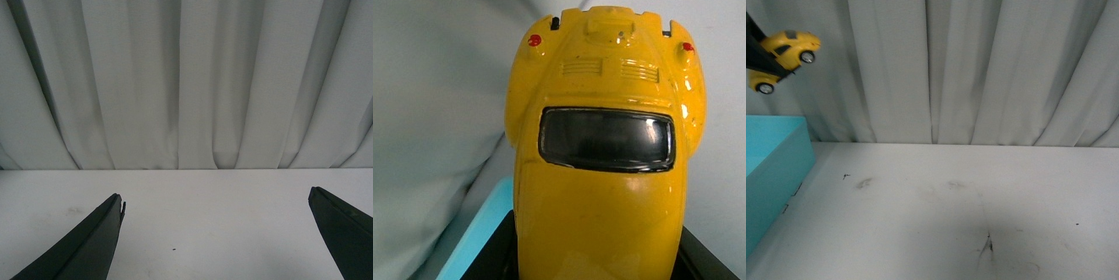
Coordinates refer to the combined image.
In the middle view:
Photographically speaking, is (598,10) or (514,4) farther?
(514,4)

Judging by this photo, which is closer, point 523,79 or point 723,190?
point 523,79

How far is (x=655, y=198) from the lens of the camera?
0.067m

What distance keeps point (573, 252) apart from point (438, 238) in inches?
12.40

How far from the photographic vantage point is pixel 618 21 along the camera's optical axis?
0.239ft

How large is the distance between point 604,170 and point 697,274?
3.0cm

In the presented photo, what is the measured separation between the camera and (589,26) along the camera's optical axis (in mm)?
72

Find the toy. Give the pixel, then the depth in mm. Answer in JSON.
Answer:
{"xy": [606, 188], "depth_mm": 66}

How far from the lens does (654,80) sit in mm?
69

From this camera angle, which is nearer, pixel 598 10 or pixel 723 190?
pixel 598 10

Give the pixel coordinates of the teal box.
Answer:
(463, 258)

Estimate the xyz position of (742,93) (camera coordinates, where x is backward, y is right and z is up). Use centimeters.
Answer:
(-30.8, 16.5, 4.2)

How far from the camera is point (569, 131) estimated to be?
6.8 cm

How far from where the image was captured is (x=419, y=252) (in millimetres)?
298

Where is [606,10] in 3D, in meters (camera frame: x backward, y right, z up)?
(-0.075, 0.010, 0.029)

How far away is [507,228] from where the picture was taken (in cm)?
7.9

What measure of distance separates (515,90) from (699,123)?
4.2 centimetres

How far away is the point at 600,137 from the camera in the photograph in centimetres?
6.7
